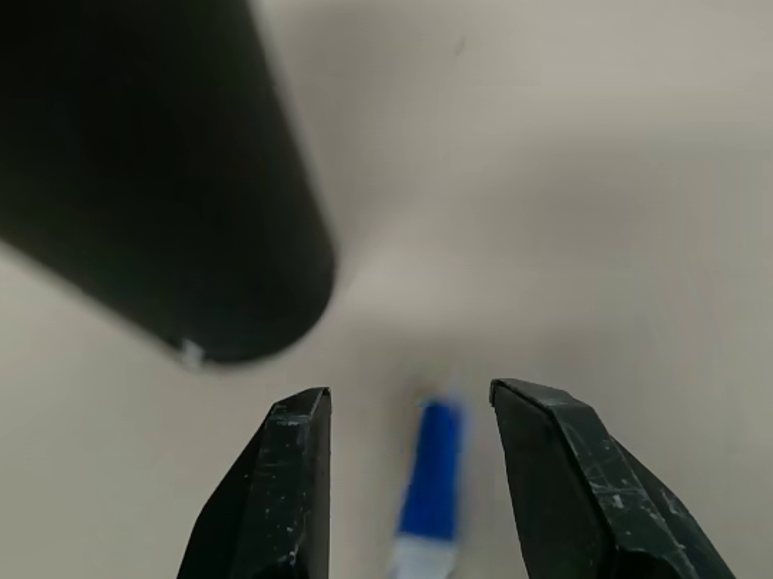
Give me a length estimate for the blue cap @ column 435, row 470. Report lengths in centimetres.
3.2 centimetres

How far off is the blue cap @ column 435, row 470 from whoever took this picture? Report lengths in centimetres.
12.9 centimetres

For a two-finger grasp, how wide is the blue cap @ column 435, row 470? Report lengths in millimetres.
10 millimetres

